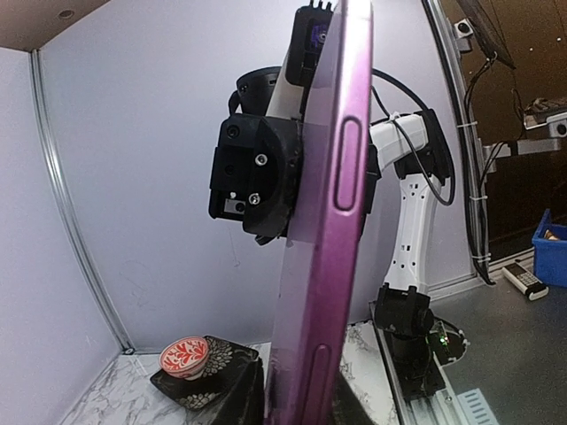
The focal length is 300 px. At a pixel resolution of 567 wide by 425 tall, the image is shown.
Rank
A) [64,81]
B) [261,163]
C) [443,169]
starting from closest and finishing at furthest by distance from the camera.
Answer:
[261,163]
[443,169]
[64,81]

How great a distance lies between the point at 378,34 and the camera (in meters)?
0.531

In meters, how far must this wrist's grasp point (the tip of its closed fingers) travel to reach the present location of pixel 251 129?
0.130

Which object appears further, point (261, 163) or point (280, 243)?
point (280, 243)

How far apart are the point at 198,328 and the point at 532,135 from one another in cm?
95.0

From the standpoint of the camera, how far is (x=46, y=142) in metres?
0.637

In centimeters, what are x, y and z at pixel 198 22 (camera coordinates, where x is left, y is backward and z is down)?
(20.7, -55.9, -44.5)

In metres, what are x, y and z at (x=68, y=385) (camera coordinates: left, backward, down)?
(0.549, -0.524, 0.416)

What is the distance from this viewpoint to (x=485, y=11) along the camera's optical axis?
51.2 cm

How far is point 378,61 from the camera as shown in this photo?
0.546 m

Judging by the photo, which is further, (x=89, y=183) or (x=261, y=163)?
(x=89, y=183)

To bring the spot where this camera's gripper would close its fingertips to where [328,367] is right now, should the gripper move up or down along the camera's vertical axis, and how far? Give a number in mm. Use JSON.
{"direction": "up", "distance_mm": 23}

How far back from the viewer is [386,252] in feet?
2.133

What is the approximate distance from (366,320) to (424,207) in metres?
0.313

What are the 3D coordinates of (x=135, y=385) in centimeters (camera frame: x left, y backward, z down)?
(35.6, -56.0, 38.8)

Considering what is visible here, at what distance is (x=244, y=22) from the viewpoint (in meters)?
0.553

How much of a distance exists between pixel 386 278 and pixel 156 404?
0.517 metres

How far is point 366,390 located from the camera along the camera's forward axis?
0.426 meters

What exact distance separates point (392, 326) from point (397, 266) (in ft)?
0.307

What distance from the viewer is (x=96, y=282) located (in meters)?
0.730

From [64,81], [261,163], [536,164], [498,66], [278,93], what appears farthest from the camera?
[536,164]

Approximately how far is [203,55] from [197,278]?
528mm

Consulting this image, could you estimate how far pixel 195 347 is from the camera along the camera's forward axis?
601mm

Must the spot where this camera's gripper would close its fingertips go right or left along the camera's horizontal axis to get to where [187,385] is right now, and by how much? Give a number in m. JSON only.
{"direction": "left", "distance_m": 0.210}

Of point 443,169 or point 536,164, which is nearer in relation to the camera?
point 443,169

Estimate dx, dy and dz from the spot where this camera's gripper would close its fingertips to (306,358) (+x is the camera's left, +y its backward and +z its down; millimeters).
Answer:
(-2, 38, -25)

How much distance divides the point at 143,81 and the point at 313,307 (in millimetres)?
734
